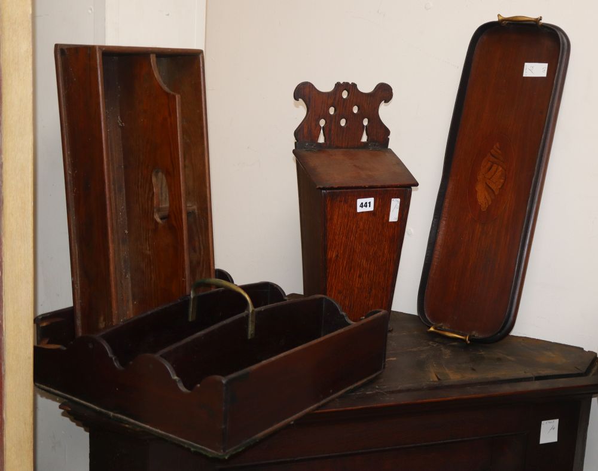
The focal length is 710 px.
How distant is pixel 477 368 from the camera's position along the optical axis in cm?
163

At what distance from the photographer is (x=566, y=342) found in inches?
76.2

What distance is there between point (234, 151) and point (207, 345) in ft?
3.36

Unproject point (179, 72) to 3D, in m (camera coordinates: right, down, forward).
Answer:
(-0.27, -0.37, 1.60)

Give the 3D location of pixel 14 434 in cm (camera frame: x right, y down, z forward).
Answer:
(-43, 30, 107)

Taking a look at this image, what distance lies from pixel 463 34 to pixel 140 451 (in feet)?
4.40

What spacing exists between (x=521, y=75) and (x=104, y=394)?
49.9 inches

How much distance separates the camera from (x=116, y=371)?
4.06ft

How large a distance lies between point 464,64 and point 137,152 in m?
0.91

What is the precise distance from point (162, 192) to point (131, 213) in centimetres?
9

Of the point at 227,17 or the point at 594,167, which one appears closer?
the point at 594,167

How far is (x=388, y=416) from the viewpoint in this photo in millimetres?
1493

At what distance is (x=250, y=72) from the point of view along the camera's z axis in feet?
7.18

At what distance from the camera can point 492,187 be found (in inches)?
72.0

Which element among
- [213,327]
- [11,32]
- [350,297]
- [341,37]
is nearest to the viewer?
[11,32]

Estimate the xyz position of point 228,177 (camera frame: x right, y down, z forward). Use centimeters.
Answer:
(-23, -19, 228)

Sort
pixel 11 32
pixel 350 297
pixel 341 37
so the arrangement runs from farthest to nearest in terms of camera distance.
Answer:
1. pixel 341 37
2. pixel 350 297
3. pixel 11 32

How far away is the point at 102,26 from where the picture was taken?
1.58 m

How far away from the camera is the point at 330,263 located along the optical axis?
166 centimetres

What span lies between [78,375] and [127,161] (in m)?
0.47

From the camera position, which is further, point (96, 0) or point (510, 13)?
point (510, 13)

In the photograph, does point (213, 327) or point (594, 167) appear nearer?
point (213, 327)

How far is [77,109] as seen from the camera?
4.62 ft
